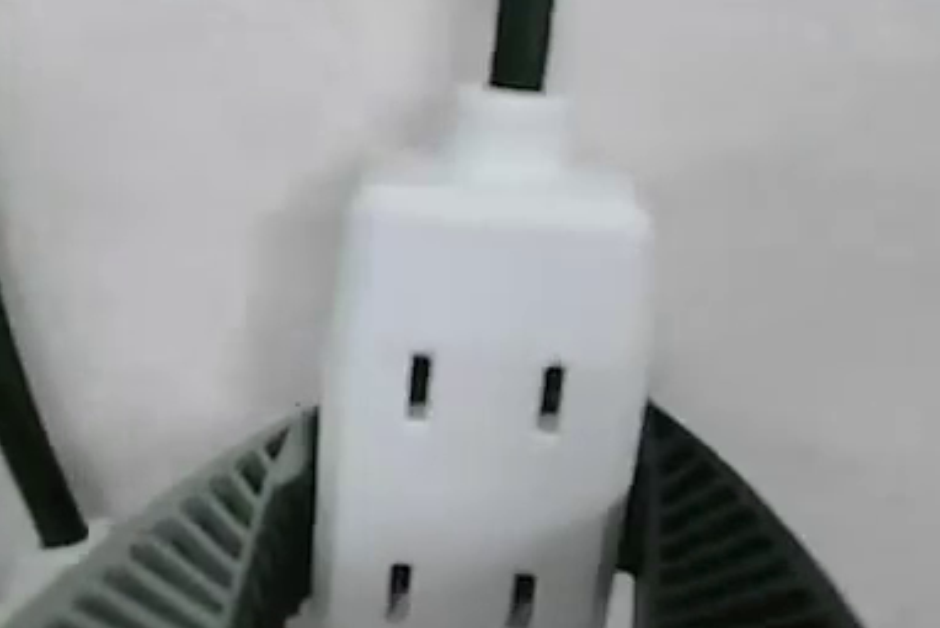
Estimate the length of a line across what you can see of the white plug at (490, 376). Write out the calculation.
True size ≈ 3.2 cm
Edge pixels: (328, 362), (644, 391)
Size in pixels = √((644 - 328)² + (391 - 362)²) = 317 px
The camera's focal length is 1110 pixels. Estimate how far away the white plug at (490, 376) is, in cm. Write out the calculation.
Depth = focal length × true size / size in pixels = 1110 × 3.2 / 317 = 11.2 cm
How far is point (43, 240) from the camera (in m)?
0.144
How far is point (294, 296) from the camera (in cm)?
14.4
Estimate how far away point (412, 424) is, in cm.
11.2
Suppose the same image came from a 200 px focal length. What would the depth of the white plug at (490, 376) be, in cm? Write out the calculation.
Depth = focal length × true size / size in pixels = 200 × 3.2 / 317 = 2.0 cm
